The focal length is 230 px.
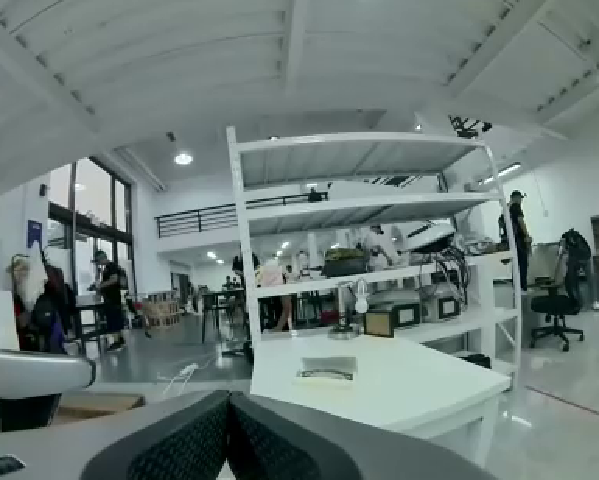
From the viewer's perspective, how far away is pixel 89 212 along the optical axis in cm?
376.0

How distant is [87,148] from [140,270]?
4115mm

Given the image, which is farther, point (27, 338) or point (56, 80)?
point (27, 338)

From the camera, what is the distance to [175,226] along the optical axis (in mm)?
5836

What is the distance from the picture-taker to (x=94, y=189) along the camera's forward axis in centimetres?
404.0

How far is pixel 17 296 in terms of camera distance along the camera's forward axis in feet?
4.882

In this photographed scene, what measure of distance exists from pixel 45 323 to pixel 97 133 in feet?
7.791

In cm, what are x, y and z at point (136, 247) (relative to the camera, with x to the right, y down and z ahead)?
(-405.6, 8.7, 495.5)

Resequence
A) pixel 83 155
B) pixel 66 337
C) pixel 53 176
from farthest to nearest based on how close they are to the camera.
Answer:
pixel 53 176 > pixel 66 337 > pixel 83 155

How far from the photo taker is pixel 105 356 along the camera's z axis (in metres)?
2.158

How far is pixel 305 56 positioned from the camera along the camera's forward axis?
6.139ft

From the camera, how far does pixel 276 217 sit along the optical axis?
1.275 meters

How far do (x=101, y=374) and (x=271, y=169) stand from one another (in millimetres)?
2580

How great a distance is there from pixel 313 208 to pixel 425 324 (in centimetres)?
108.0

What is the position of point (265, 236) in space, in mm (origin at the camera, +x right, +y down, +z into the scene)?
(-263, -33, 1831)

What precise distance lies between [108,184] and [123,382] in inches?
209.47

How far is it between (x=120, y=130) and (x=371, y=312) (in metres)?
2.524

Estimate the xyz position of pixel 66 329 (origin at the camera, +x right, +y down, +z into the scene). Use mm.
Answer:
(-3214, 1213, 2079)

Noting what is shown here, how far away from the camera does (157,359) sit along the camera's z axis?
6.992ft

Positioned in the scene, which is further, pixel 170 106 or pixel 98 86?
pixel 170 106

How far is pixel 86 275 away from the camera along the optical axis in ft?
11.169

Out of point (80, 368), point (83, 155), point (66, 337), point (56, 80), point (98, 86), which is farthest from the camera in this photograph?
point (66, 337)

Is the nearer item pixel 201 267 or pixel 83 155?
pixel 83 155
